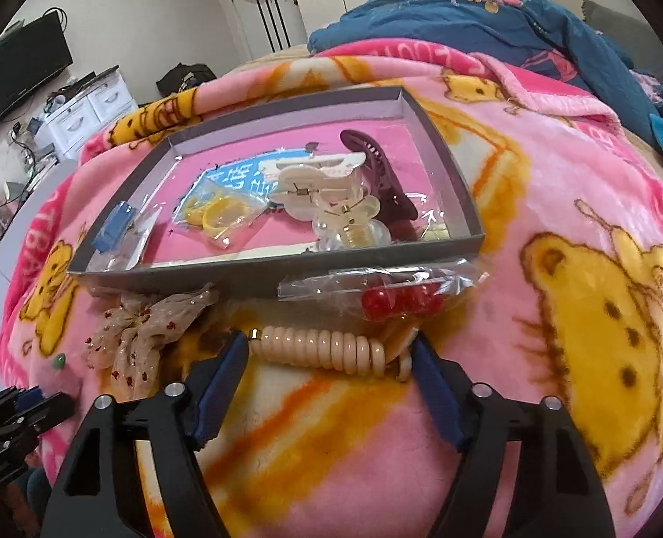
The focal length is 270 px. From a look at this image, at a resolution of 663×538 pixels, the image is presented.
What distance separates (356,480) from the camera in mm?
84

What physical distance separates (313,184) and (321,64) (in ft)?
0.96

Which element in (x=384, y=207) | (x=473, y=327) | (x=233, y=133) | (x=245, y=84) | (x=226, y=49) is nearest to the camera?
(x=473, y=327)

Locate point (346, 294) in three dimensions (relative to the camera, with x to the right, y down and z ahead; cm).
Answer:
(0.6, 1.0, 10.4)

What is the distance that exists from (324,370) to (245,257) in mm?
90

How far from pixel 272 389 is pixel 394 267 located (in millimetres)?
77

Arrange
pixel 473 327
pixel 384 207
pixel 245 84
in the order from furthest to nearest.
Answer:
pixel 245 84 → pixel 384 207 → pixel 473 327

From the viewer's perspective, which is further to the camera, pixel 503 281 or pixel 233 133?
pixel 233 133

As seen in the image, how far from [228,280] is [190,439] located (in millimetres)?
82

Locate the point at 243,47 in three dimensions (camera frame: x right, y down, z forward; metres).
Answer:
(-1.042, -2.639, 2.277)

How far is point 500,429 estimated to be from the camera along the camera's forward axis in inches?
2.13

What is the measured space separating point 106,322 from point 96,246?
0.282 ft

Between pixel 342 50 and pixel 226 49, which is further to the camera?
pixel 226 49

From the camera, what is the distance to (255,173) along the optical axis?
0.22m

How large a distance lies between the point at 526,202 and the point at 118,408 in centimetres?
25.1

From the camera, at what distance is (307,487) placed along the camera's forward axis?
0.276 feet

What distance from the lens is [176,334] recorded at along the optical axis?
120mm

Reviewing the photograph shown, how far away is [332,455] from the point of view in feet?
0.30

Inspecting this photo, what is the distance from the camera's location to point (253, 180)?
217 mm

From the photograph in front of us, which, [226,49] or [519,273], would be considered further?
[226,49]

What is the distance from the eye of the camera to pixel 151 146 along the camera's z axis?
354mm

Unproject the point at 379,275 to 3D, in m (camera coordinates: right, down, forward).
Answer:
(0.018, 0.003, 0.103)

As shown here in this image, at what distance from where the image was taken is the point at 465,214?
0.12 metres
